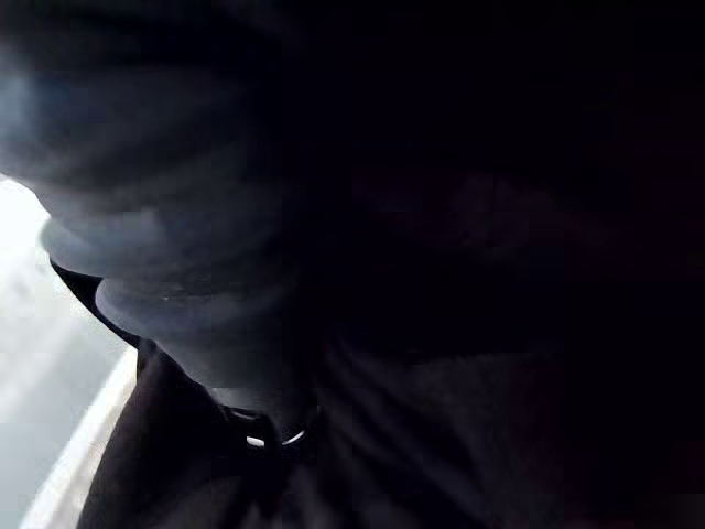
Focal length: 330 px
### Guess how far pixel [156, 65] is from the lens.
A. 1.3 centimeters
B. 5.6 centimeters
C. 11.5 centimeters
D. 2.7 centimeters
B. 5.6 centimeters

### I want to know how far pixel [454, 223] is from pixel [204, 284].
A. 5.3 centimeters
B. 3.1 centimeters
A. 5.3 centimeters

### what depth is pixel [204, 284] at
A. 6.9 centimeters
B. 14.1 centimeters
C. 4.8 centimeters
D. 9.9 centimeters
A. 6.9 centimeters

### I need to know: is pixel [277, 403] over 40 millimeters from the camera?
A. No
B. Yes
B. Yes

